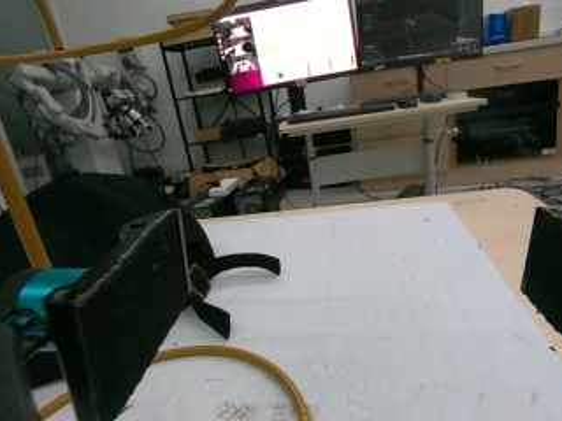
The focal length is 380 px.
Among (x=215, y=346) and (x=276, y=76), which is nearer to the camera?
(x=215, y=346)

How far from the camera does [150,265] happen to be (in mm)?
81

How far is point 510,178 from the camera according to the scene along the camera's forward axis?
87.44 inches

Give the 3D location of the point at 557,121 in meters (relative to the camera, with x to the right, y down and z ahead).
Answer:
(1.634, -0.525, 2.109)

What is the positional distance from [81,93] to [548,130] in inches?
115.89

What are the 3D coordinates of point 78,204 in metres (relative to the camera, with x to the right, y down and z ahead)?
(-0.144, -0.004, 0.283)

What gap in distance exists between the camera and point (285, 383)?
188 millimetres

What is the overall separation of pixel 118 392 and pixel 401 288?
0.22 metres

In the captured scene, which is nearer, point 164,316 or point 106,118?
point 164,316

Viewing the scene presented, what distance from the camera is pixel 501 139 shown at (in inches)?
87.26

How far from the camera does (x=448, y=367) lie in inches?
7.08

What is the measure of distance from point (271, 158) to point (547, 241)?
2.61m

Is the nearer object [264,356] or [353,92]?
[264,356]

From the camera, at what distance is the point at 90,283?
65mm

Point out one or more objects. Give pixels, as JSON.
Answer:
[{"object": "cap", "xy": [74, 228]}, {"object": "black strap", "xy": [236, 264]}]

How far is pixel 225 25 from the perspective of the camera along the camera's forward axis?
1.68m

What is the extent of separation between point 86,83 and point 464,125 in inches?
95.94

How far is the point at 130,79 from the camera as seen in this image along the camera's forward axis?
122.32 inches
